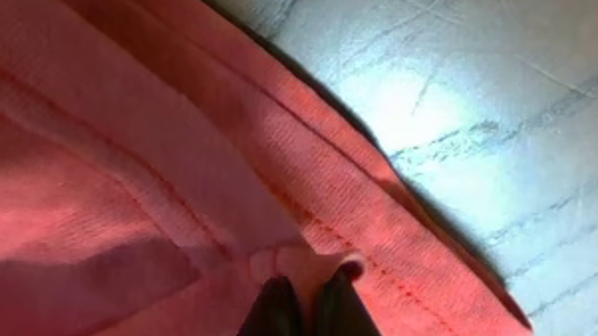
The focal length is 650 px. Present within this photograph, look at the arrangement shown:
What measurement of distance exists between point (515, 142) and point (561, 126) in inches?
0.40

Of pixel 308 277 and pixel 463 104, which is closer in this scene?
pixel 308 277

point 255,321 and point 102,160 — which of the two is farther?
point 102,160

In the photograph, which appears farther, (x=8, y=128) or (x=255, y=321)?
(x=8, y=128)

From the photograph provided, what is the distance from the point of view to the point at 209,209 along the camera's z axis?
0.376ft

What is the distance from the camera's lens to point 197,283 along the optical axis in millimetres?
123

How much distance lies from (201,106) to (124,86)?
0.015 m

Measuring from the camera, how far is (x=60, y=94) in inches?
4.05

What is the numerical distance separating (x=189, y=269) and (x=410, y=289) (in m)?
0.051

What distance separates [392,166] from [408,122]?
0.011m

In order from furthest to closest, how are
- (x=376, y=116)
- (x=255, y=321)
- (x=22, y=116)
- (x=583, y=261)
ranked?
(x=583, y=261) > (x=376, y=116) > (x=22, y=116) > (x=255, y=321)

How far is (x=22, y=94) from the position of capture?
10.2 cm

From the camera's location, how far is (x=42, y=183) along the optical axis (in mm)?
114

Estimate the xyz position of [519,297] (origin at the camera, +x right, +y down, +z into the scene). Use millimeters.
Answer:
(54, 31, 161)

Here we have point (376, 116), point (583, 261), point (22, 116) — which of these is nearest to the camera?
point (22, 116)

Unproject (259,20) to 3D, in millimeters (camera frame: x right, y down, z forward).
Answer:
(-7, -26, 110)

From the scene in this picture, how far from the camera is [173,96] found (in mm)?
108

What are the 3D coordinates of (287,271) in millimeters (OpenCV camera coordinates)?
(-2, 15, 100)

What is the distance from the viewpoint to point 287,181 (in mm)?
126

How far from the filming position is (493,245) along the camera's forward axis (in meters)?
0.150

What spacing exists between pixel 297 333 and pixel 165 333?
0.051 meters

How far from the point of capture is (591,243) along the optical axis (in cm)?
15.4

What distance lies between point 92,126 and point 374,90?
51 mm
